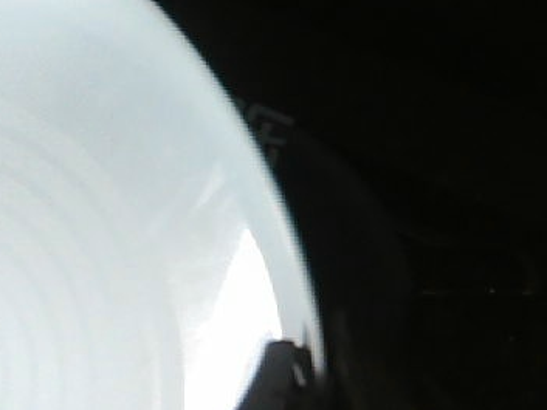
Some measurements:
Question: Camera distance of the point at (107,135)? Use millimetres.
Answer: 139 millimeters

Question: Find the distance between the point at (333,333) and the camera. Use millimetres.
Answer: 118 millimeters

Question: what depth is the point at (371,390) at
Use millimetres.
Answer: 94 millimeters

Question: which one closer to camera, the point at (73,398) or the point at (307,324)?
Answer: The point at (307,324)

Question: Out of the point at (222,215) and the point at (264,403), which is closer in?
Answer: The point at (264,403)

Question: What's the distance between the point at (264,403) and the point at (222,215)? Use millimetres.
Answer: 45 millimeters

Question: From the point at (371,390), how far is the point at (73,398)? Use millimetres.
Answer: 71 millimeters

